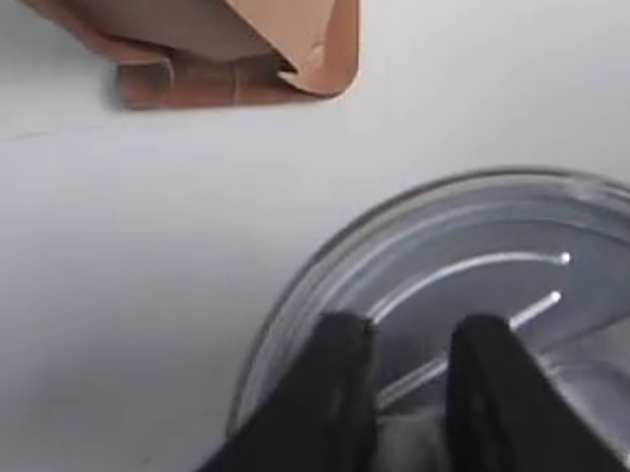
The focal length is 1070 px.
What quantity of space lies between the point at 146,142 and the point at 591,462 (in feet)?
0.707

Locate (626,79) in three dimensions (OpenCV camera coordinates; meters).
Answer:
(0.076, -0.038, 0.256)

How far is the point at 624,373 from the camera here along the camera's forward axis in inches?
5.34

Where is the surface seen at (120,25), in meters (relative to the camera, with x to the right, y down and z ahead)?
(-0.042, -0.046, 0.234)

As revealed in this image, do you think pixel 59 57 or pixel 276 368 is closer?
pixel 276 368

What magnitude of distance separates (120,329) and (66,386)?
0.063 ft

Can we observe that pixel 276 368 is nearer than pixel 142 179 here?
Yes

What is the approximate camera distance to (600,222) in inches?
5.44

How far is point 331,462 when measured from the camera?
86mm

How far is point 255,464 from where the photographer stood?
3.36 inches

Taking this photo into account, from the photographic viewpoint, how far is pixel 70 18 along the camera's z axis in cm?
22.4

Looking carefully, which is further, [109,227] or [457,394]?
[109,227]

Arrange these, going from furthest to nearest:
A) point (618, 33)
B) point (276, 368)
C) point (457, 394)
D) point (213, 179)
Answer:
1. point (213, 179)
2. point (618, 33)
3. point (276, 368)
4. point (457, 394)

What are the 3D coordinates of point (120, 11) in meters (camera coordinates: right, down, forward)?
(-0.041, -0.047, 0.226)

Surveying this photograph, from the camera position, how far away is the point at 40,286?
287 mm

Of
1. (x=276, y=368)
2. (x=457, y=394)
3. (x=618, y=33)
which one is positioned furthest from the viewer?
(x=618, y=33)

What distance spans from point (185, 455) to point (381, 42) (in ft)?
0.373

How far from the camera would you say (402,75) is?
27.0 cm

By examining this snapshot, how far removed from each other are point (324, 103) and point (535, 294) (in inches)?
5.62

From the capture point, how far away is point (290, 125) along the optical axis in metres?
0.276

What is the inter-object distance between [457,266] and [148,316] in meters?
0.150

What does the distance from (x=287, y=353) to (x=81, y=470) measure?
15.2cm

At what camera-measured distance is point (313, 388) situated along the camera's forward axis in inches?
3.88
